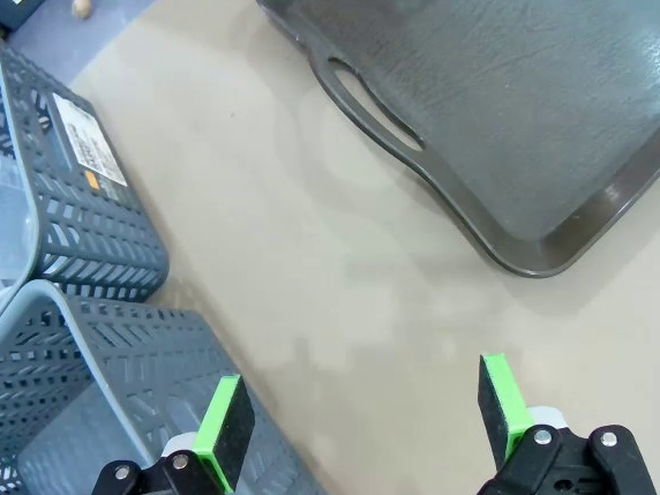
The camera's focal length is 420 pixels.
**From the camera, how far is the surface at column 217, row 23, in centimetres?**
about 29.6 cm

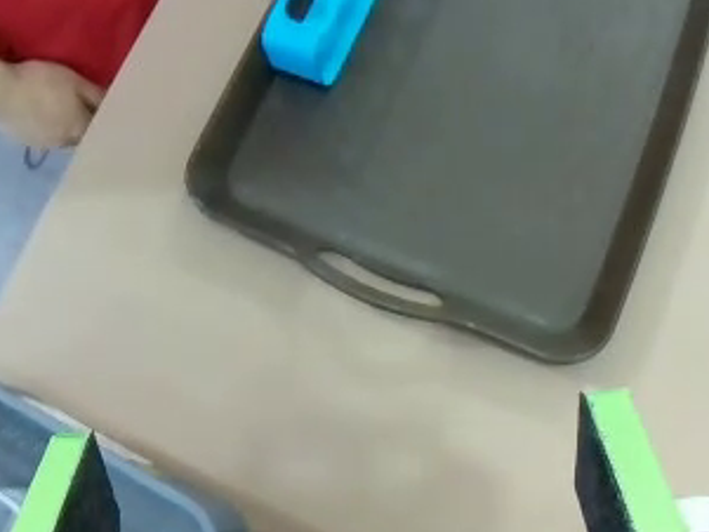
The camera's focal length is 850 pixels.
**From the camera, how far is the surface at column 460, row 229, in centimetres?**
about 54.3 cm

